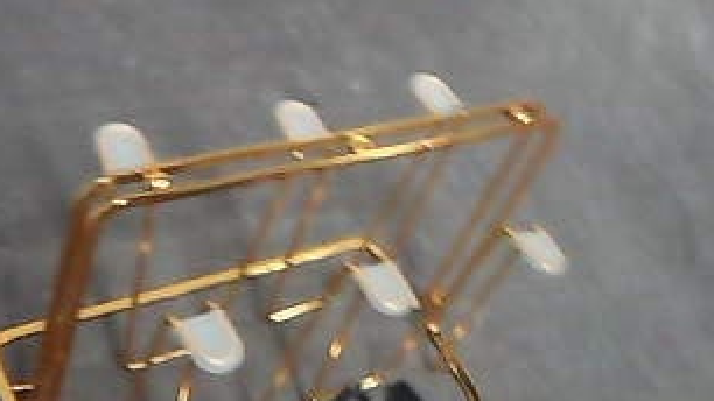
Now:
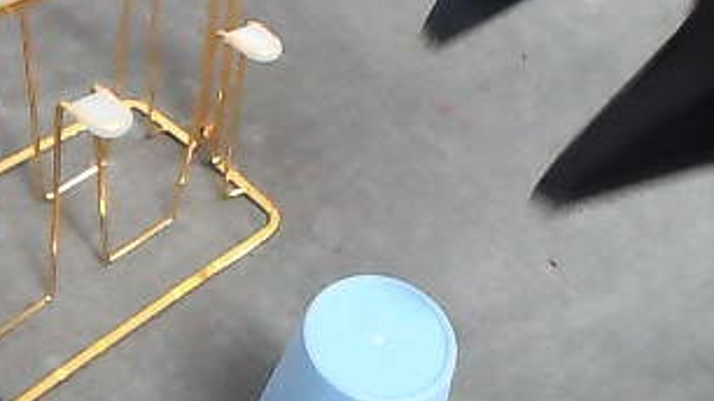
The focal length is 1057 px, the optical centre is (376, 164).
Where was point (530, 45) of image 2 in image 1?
out of view
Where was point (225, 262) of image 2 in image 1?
out of view
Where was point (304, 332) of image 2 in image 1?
out of view
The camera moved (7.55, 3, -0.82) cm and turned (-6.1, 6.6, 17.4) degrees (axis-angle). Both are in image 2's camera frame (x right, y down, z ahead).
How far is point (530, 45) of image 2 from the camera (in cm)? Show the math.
In image 1: out of view, so can't triangulate
Depth ≈ 77.9 cm
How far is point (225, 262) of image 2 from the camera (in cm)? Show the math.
In image 1: out of view, so can't triangulate
Depth ≈ 58.3 cm
